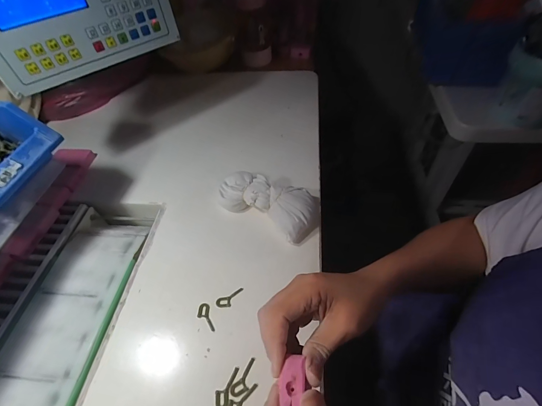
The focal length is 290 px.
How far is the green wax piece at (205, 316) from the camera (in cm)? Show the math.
Endpoints: (205, 303), (211, 331)
Real size: about 3.6 cm
Size in pixels = sqrt((211 - 205)^2 + (331 - 303)^2) = 29 px
Distance = focal length * real size / size in pixels = 290 * 3.6 / 29 = 36.0 cm
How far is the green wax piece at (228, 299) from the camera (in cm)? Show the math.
Endpoints: (215, 303), (243, 289)
Real size: about 4.0 cm
Size in pixels = sqrt((243 - 215)^2 + (303 - 289)^2) = 31 px
Distance = focal length * real size / size in pixels = 290 * 4.0 / 31 = 37.4 cm
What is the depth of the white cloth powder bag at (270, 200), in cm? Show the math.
Endpoints: (224, 178), (316, 226)
Real size: about 15.8 cm
Size in pixels = sqrt((316 - 224)^2 + (226 - 178)^2) = 104 px
Distance = focal length * real size / size in pixels = 290 * 15.8 / 104 = 44.1 cm
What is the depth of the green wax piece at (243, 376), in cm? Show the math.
Endpoints: (255, 359), (230, 394)
Real size: about 4.6 cm
Size in pixels = sqrt((255 - 230)^2 + (394 - 359)^2) = 43 px
Distance = focal length * real size / size in pixels = 290 * 4.6 / 43 = 31.0 cm
